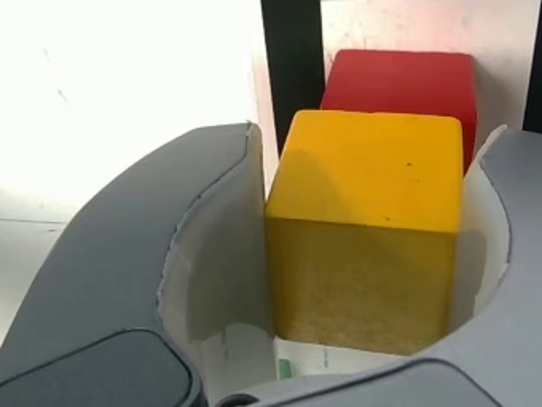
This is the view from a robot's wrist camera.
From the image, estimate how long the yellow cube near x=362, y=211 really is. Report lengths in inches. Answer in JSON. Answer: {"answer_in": 1.9}
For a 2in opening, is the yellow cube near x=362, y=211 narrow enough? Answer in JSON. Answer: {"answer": true}
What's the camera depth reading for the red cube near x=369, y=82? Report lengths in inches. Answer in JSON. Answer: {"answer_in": 6.7}
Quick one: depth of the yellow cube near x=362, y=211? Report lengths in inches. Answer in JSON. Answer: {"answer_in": 4.5}
